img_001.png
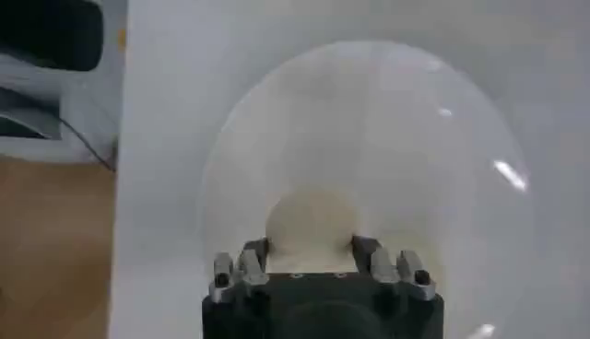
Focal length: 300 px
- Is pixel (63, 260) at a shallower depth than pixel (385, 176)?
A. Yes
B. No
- B
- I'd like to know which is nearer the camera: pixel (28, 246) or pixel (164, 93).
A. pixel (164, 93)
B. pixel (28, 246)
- A
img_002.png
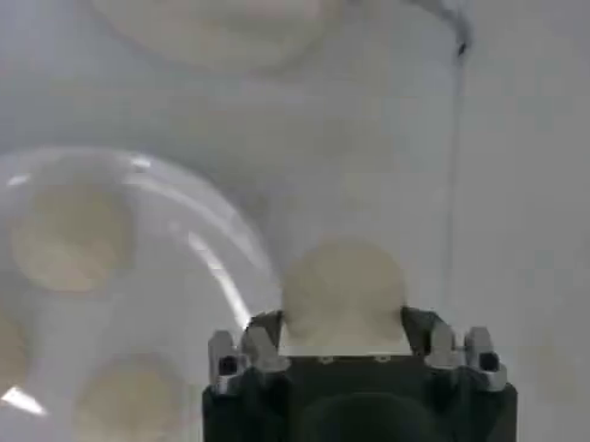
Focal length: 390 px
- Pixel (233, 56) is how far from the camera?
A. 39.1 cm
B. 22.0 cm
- A
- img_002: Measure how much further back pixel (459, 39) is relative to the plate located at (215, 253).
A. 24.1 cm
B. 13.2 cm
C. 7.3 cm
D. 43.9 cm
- B
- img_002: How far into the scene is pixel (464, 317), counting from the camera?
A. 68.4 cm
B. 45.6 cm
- B
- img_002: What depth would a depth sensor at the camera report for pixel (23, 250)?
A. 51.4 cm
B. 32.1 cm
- B
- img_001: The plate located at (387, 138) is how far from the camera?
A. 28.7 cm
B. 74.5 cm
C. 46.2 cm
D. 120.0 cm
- A
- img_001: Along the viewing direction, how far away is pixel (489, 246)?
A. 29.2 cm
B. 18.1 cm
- A
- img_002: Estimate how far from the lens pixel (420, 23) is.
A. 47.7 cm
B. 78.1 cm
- A
